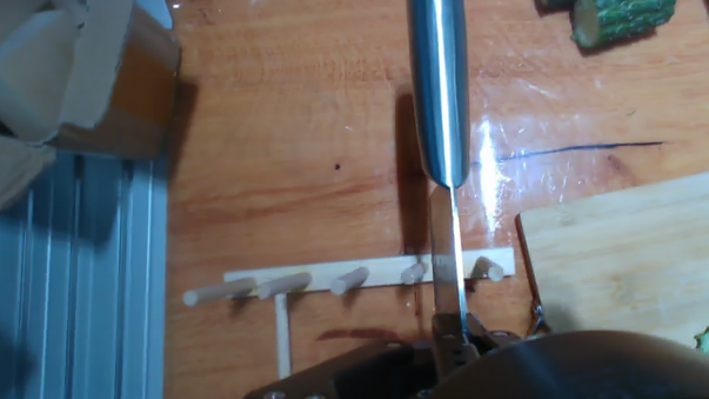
(1) Depth to pixel (460, 122), please. (in cm) Roughly is fine. Return JSON.
Solution: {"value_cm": 20}
(2) Checking: how far is pixel (275, 24) from my camera right now in cm? Roughly is fine. Return JSON.
Solution: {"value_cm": 43}
(3) What distance is pixel (629, 121) from the camera at in cm? Roughly is fine. Return JSON.
Solution: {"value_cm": 38}
(4) What's the z-distance of pixel (494, 72) from the camera in cm? Roughly is fine. Return JSON.
Solution: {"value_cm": 40}
(5) depth check: pixel (303, 214) vs pixel (78, 121), which is farther
Return JSON.
Solution: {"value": "pixel (303, 214)"}
(6) How much distance separates the camera from pixel (607, 184) in cm? Roughly is fine. Return JSON.
Solution: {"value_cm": 37}
